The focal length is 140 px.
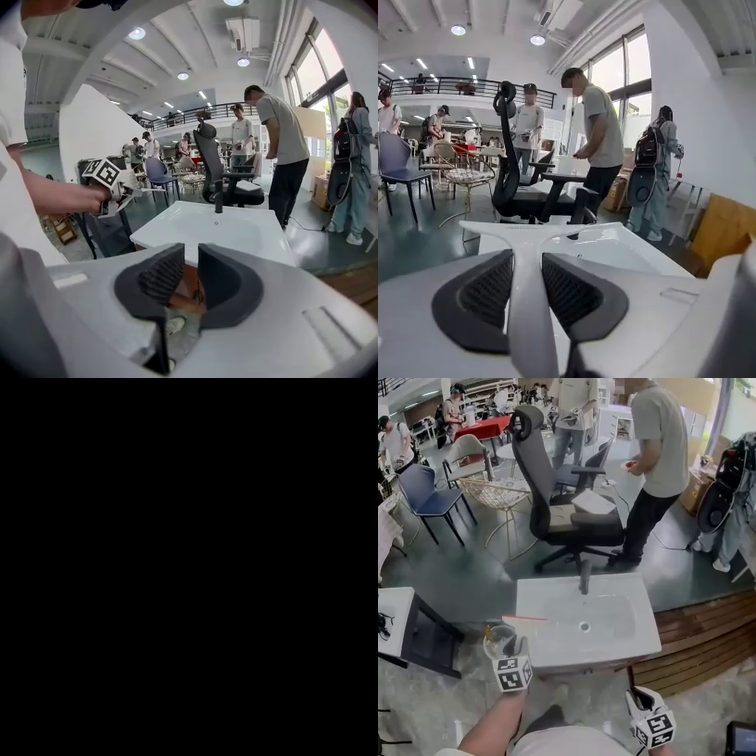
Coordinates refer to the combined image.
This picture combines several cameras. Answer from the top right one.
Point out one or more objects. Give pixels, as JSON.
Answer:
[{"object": "squeegee", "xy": [526, 269]}]

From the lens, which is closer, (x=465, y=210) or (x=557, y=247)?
(x=557, y=247)

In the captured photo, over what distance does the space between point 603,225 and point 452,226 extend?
4.079 ft

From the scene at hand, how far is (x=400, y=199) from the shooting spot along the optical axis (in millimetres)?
966

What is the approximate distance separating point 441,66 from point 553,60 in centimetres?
496.1

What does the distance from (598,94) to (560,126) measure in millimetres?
4183

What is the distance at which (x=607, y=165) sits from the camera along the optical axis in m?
1.01

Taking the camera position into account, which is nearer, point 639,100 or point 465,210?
point 465,210

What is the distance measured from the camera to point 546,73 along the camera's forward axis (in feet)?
17.25

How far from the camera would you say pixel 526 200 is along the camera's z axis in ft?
2.55

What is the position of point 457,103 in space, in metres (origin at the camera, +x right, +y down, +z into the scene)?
(-4.015, -3.438, 3.789)

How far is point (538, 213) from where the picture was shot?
80.2cm

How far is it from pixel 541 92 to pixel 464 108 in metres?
3.47

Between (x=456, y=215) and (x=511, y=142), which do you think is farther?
(x=456, y=215)

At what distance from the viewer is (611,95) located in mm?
3568

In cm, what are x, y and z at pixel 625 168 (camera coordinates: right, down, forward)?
(107.5, -35.6, 261.8)

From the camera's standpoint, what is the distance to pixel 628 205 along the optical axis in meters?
2.55

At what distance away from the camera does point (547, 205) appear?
746 mm
